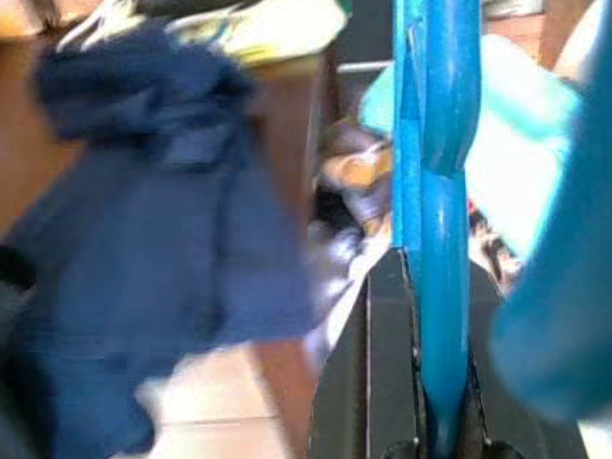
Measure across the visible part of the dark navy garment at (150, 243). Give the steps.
Actual size: about 16.7 cm
Edge pixels: (37, 281), (278, 202)
Size in the image = sqrt((278 - 37)^2 + (281 - 202)^2) = 254 px
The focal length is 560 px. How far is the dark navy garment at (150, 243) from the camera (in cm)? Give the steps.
Depth = focal length * actual size / size in the image = 560 * 16.7 / 254 = 36.8 cm
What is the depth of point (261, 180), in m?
0.441
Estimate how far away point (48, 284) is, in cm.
36.7
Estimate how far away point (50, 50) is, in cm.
44.6
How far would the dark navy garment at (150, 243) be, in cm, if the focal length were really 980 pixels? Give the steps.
Depth = focal length * actual size / size in the image = 980 * 16.7 / 254 = 64.4 cm
